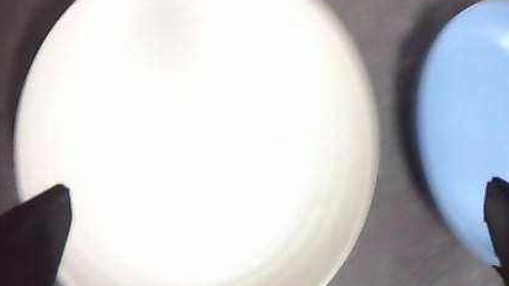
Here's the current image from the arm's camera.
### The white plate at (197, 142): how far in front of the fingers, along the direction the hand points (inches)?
Approx. 7 in

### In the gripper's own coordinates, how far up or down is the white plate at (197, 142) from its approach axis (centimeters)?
Down 8 cm

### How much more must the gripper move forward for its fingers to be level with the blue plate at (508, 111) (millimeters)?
Approx. 301 mm

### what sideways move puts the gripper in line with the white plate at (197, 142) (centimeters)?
Left 5 cm

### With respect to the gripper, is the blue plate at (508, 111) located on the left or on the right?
Right

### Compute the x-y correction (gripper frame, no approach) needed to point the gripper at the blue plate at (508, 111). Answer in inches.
Right 7 in; down 5 in

